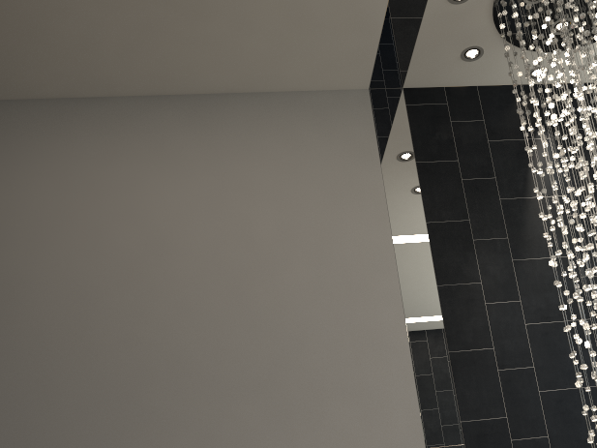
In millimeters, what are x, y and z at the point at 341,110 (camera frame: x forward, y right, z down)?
(7256, 365, -925)

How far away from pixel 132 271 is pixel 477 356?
2711 millimetres

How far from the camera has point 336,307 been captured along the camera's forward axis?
6.41 m

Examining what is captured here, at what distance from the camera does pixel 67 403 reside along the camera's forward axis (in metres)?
5.93

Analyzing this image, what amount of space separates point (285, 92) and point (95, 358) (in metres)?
2.74

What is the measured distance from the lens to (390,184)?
274 inches

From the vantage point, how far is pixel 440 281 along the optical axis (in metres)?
6.58

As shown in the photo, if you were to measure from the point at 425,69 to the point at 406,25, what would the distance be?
0.58 meters

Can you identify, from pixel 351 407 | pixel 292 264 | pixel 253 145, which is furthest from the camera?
pixel 253 145

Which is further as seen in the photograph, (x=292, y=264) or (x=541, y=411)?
(x=292, y=264)

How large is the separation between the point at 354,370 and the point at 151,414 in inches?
59.9

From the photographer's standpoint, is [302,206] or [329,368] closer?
[329,368]

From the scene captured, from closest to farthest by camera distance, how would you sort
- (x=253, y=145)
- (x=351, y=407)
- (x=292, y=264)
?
(x=351, y=407), (x=292, y=264), (x=253, y=145)

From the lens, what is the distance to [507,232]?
6824 mm

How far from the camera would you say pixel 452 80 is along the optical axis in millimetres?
7384

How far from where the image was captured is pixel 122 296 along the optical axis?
6.35 meters

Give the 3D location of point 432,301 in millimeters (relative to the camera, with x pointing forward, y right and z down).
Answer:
(6490, 1052, 600)

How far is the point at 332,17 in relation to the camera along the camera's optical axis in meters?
6.58

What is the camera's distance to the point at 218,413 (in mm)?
5966

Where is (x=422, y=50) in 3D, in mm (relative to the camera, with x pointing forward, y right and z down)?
(7000, 1005, -1367)

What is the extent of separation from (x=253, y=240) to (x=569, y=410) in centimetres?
278

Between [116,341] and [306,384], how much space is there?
1.42 meters
